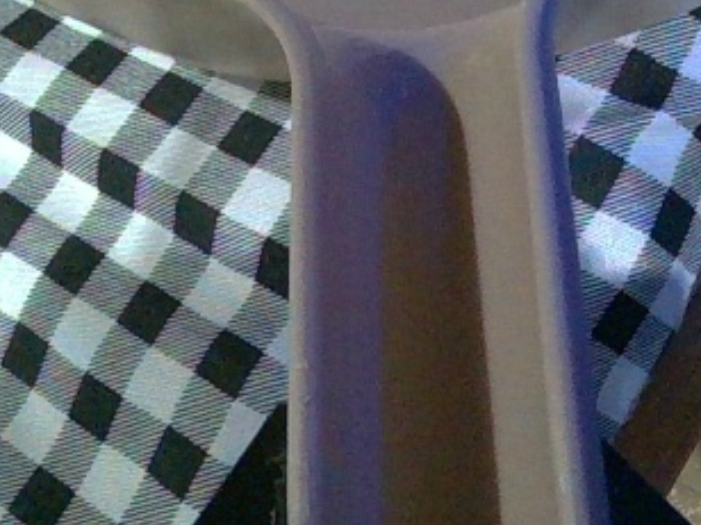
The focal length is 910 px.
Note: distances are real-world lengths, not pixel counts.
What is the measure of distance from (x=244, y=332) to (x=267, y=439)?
0.077 metres

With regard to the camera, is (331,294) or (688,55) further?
(688,55)

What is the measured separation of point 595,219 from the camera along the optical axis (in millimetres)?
159

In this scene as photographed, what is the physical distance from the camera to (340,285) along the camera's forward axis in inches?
3.58

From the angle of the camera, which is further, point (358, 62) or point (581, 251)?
point (581, 251)

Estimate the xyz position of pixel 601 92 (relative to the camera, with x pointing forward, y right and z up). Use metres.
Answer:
(0.161, 0.045, 0.030)

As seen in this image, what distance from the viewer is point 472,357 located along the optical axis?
0.095m

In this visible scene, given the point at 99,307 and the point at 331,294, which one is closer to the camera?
the point at 331,294

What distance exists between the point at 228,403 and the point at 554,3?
98 mm

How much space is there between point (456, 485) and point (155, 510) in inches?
3.47

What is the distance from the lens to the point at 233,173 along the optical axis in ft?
0.577

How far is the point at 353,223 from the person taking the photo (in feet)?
0.320

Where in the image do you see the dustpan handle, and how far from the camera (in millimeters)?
[426, 435], 94 millimeters

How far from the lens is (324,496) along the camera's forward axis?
8.0cm

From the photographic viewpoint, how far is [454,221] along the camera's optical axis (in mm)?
104

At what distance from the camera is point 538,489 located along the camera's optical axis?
0.264ft

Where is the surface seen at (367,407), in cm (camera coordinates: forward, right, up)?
(9.0, 0.2, -1.4)

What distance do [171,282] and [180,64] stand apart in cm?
4.6
